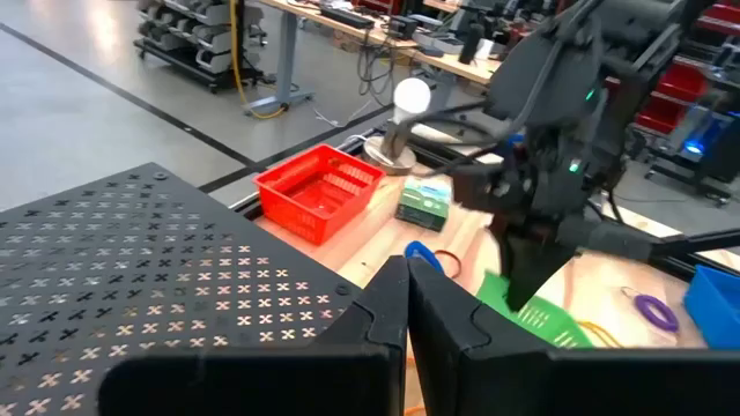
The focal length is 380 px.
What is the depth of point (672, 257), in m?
0.59
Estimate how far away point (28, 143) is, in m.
1.89
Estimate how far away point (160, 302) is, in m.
0.20
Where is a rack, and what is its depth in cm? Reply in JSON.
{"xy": [186, 28], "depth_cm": 266.7}
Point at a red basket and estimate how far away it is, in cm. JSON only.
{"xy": [317, 190], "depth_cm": 55.9}
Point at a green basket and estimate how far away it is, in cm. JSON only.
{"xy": [544, 318], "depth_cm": 40.1}
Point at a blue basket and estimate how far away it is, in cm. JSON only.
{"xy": [712, 294], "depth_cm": 47.4}
